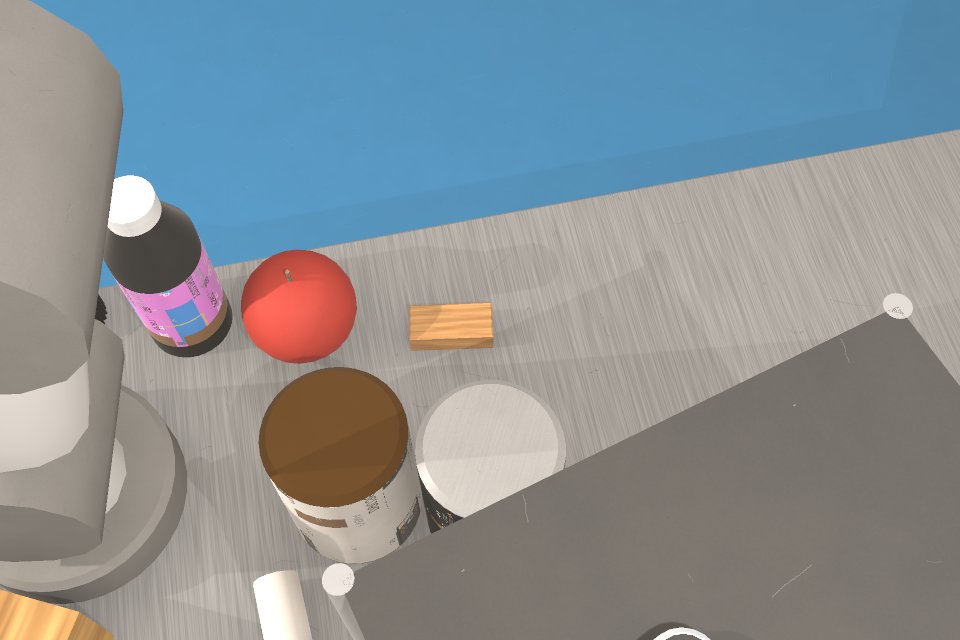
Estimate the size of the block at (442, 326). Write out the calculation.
Physical span ≈ 5.1 cm
Edge pixels: (409, 328), (492, 325)
Span in pixels = √((492 - 409)² + (328 - 325)²) = 83 px
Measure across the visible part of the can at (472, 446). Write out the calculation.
Physical span ≈ 7.2 cm
Edge pixels: (418, 473), (550, 408)
Span in pixels = √((550 - 418)² + (473 - 408)²) = 147 px
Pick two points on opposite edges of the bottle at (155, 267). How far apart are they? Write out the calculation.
Physical span ≈ 5.0 cm
Edge pixels: (120, 285), (202, 244)
Span in pixels = √((202 - 120)² + (285 - 244)²) = 92 px
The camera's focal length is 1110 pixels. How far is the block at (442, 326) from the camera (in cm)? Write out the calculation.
Depth = focal length · physical span / span in pixels = 1110 · 5.1 / 83 = 68.2 cm
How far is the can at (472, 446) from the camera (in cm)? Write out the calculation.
Depth = focal length · physical span / span in pixels = 1110 · 7.2 / 147 = 54.4 cm
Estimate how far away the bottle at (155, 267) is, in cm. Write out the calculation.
Depth = focal length · physical span / span in pixels = 1110 · 5.0 / 92 = 60.3 cm
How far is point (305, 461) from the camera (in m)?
0.537
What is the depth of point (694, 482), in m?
0.322
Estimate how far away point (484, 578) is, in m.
0.311
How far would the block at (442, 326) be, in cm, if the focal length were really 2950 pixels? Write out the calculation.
Depth = focal length · physical span / span in pixels = 2950 · 5.1 / 83 = 181.3 cm
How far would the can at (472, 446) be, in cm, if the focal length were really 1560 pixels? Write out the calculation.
Depth = focal length · physical span / span in pixels = 1560 · 7.2 / 147 = 76.4 cm
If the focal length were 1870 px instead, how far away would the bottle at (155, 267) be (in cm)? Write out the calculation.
Depth = focal length · physical span / span in pixels = 1870 · 5.0 / 92 = 101.6 cm
